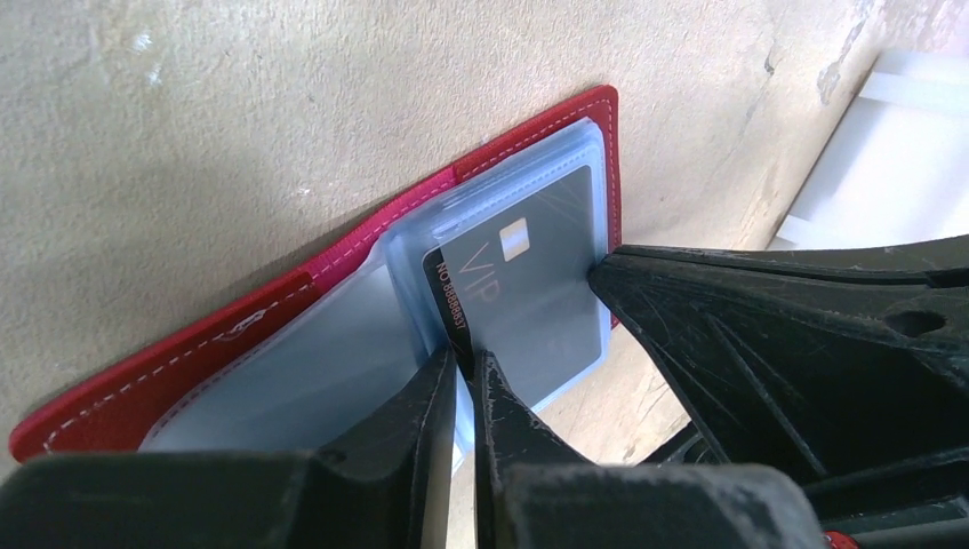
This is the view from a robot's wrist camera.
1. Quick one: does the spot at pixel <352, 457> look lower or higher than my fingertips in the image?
lower
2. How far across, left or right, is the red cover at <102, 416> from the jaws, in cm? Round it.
left by 7 centimetres
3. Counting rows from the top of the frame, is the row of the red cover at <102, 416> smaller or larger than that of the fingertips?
larger
